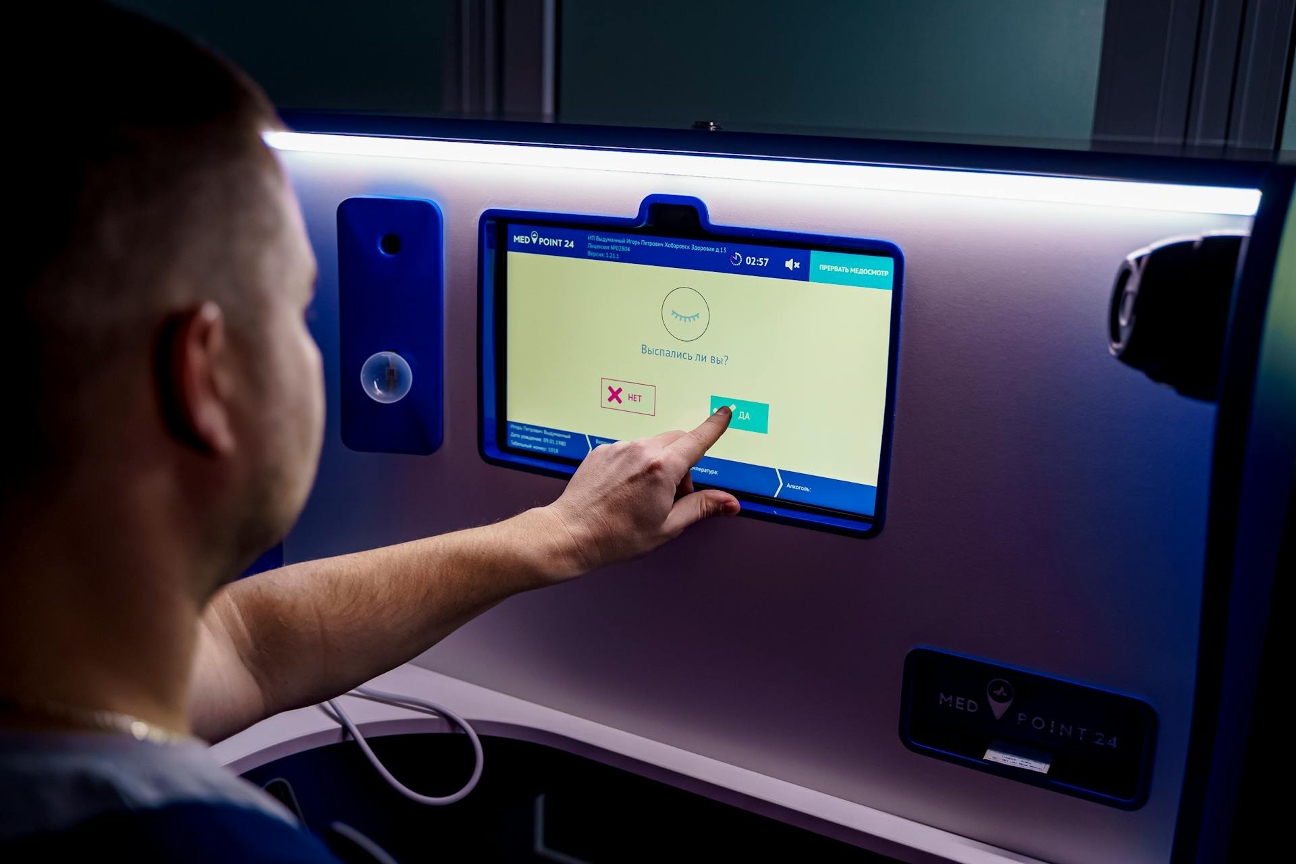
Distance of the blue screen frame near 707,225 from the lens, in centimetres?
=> 97.7
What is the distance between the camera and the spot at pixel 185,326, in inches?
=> 26.4
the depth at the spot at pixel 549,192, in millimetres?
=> 1026
